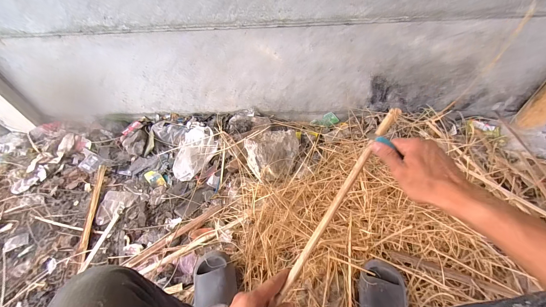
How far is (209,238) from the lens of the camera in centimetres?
82.1

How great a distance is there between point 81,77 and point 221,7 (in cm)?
71.9

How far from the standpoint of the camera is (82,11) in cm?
81.1

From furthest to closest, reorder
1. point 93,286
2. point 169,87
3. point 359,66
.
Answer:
point 169,87 > point 359,66 > point 93,286

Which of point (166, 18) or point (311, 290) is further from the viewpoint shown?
point (166, 18)

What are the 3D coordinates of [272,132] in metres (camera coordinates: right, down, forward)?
(-0.004, -0.090, 1.025)

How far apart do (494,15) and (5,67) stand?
1.807m

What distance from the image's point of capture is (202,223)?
86.9 cm

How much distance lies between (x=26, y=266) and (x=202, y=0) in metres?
1.043

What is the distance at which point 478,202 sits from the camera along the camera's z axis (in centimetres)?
29.5

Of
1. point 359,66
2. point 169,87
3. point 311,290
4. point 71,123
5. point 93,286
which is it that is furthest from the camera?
point 71,123

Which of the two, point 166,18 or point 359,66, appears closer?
point 166,18

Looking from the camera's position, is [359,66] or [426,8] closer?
[426,8]

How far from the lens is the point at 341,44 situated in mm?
858

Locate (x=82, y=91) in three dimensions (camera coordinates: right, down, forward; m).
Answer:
(-0.859, -0.279, 1.106)

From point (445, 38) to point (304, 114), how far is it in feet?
1.849

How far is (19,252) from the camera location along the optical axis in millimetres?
840

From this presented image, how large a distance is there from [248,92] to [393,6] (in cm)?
59.1

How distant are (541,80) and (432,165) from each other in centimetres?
99.2

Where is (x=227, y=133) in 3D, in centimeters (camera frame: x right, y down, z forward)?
(-19.5, -8.6, 104.5)

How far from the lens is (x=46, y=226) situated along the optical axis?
89.3 centimetres

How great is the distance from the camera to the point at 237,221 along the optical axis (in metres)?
0.838

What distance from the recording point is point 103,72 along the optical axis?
39.88 inches
